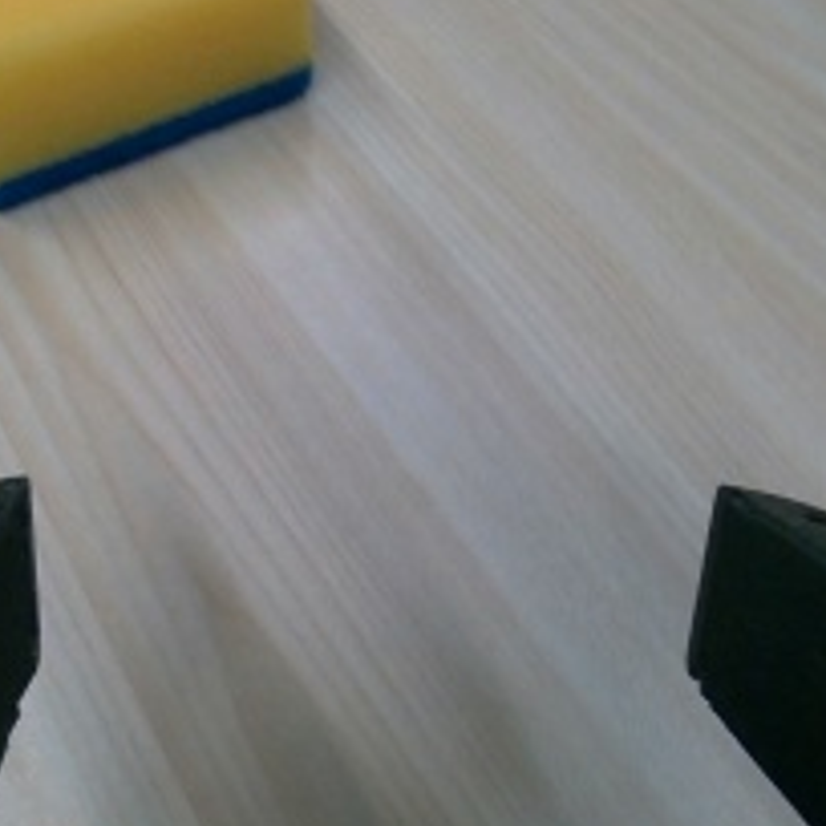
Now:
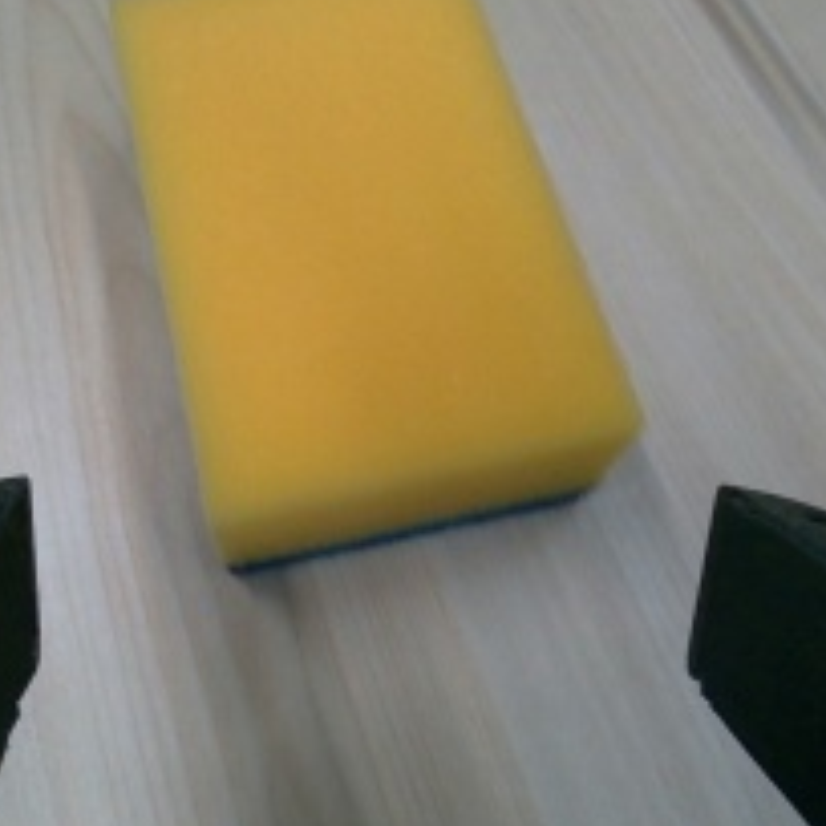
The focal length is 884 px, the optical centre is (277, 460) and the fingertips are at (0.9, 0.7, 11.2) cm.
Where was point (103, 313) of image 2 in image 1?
out of view
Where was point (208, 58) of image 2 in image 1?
out of view
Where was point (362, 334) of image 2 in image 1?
out of view
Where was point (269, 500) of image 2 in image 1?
out of view
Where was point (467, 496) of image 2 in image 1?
[189, 67]
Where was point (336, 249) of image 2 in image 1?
out of view
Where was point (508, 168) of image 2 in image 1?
out of view
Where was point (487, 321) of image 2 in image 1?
out of view
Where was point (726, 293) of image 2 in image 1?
out of view
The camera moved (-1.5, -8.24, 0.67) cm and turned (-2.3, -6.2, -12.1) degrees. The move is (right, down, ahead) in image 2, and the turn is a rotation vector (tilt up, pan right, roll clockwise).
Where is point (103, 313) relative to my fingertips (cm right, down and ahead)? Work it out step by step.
Same point in image 1: out of view, so can't triangulate
Estimated depth ≈ 18.4 cm
Right of the camera = (x - centre x) × depth / focal length = (103 - 277) × 18.4 / 884 = -3.6 cm
Down from the camera = (y - centre y) × depth / focal length = (313 - 460) × 18.4 / 884 = -3.1 cm
From the fingertips = (right, down, depth) - fingertips = (-3.6, -3.1, 18.4) - (0.9, 0.7, 11.2) = (-4.5, -3.8, 7.2) cm
Between the fingers? no
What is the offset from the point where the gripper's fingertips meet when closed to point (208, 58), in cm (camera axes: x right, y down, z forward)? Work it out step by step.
Same point in image 1: out of view, so can't triangulate
Estimated depth ≈ 16.1 cm
Right of the camera = (x - centre x) × depth / focal length = (208 - 277) × 16.1 / 884 = -1.3 cm
Down from the camera = (y - centre y) × depth / focal length = (58 - 460) × 16.1 / 884 = -7.3 cm
From the fingertips = (right, down, depth) - fingertips = (-1.3, -7.3, 16.1) - (0.9, 0.7, 11.2) = (-2.2, -8.0, 4.9) cm
Between the fingers? no
